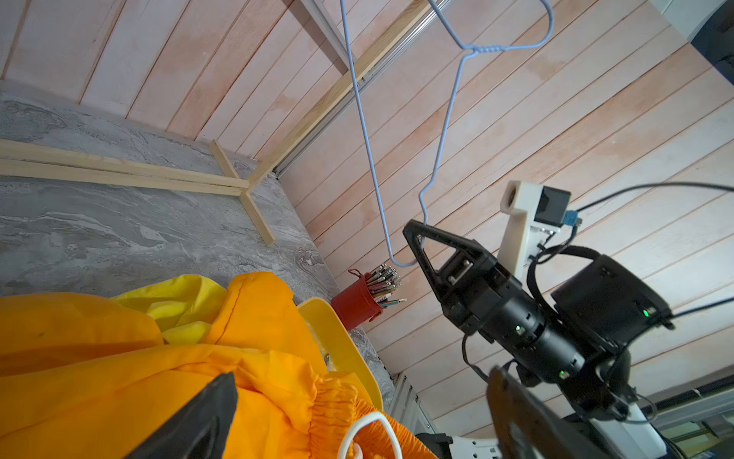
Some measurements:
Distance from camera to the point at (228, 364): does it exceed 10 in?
no

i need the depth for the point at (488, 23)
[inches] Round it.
26 in, roughly.

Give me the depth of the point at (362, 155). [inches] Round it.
Looks like 31 in.

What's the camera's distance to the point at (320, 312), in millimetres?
Roughly 523 mm from the viewpoint.

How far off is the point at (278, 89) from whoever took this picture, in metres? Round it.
Somewhere near 0.63 m.

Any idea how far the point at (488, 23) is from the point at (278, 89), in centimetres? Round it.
The distance is about 56 cm.

